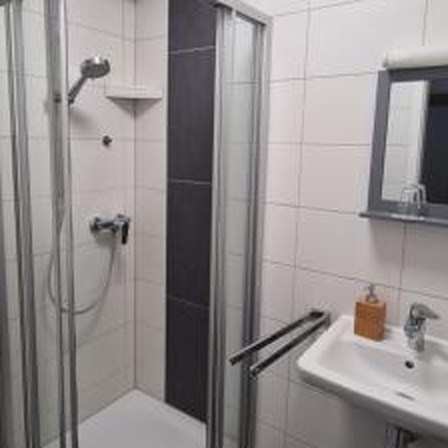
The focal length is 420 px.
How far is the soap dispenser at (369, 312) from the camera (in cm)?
141.2
